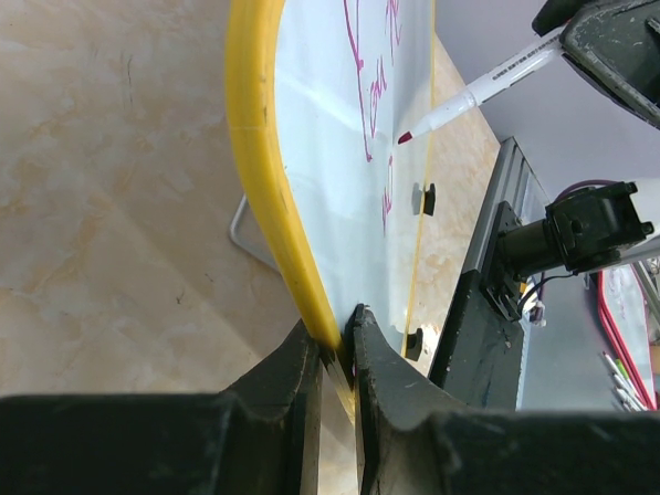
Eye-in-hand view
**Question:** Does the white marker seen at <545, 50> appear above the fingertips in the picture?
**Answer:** yes

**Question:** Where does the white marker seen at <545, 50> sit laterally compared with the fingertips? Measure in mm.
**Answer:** right: 84

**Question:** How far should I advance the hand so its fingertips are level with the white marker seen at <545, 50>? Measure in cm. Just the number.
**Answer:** 9.9

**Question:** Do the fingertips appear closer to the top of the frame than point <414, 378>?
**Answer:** yes

